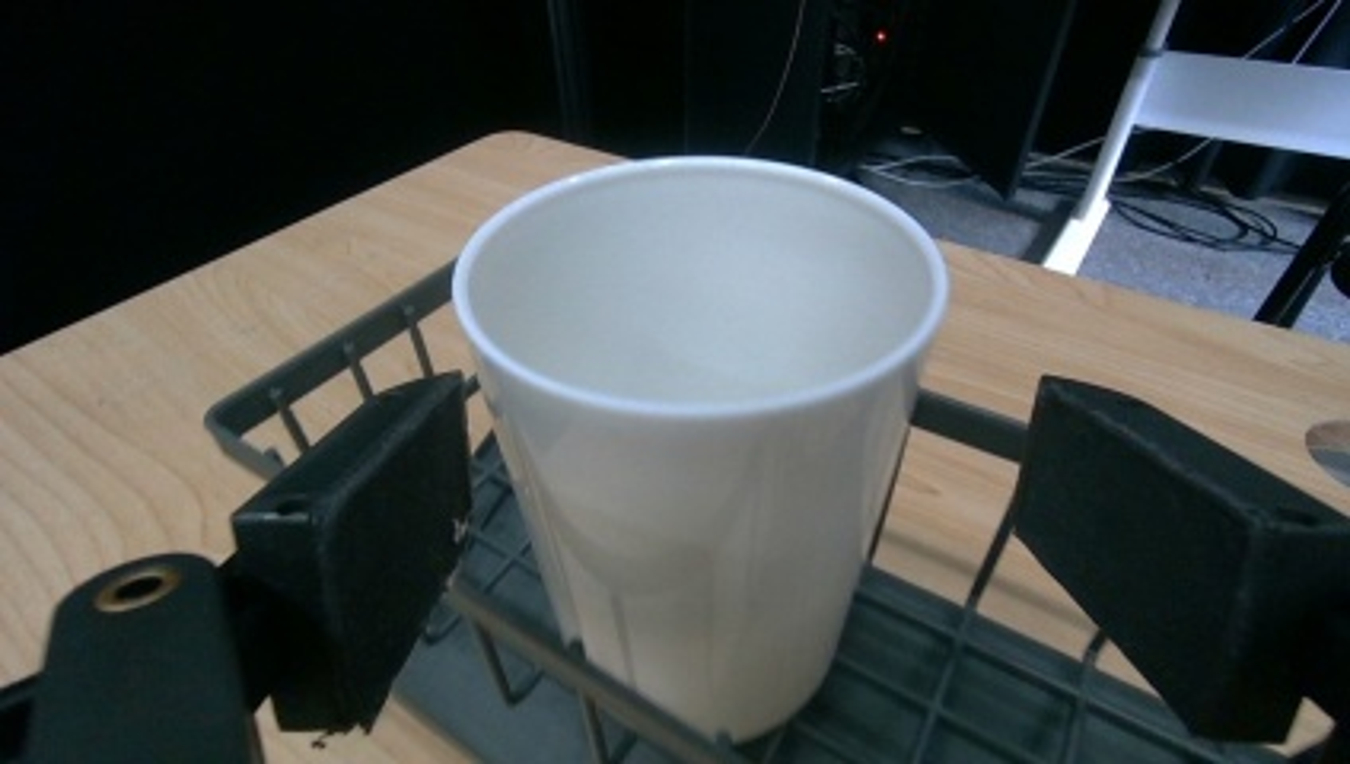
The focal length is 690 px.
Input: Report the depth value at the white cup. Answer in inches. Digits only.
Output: 6.0
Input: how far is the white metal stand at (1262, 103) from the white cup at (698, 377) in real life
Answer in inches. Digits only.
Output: 67.4
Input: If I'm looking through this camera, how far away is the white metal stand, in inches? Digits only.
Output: 52.1
